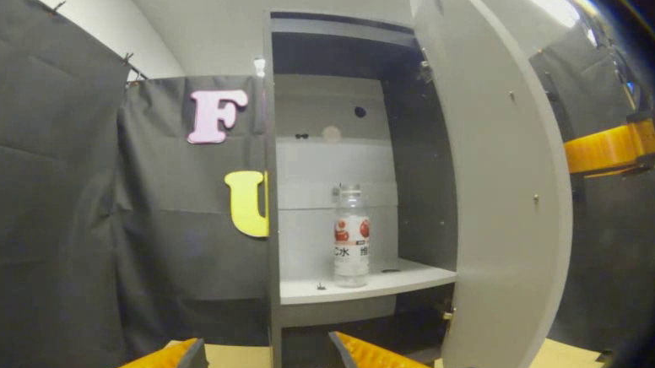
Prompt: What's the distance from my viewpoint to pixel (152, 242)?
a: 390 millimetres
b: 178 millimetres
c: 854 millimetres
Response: c

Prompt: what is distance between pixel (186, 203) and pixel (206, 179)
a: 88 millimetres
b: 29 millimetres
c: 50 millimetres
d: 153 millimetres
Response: d

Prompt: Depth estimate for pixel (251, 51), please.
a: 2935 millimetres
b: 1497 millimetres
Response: a

